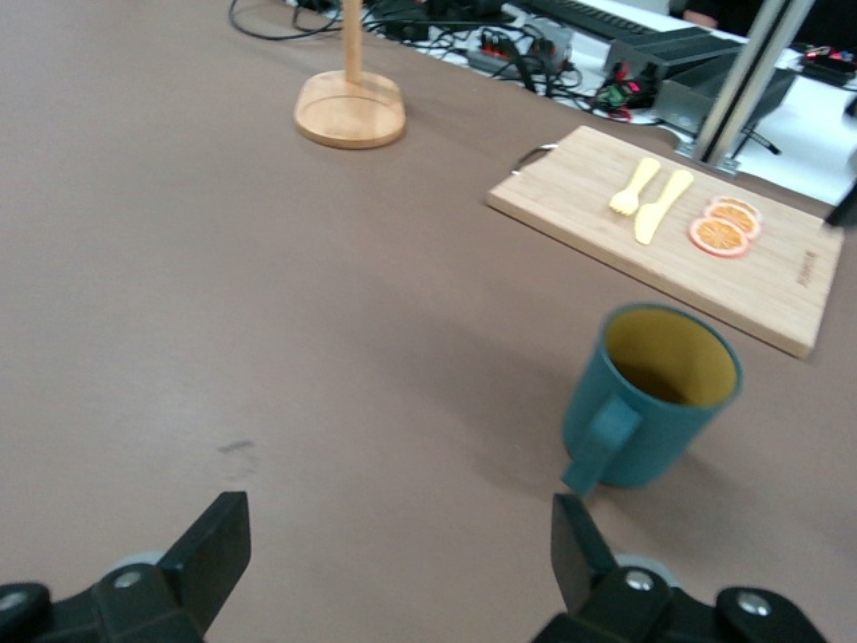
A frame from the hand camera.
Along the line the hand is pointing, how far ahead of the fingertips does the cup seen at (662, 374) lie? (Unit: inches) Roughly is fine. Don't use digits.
Seven inches.
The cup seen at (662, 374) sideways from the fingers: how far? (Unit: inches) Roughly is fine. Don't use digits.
Six inches to the right.
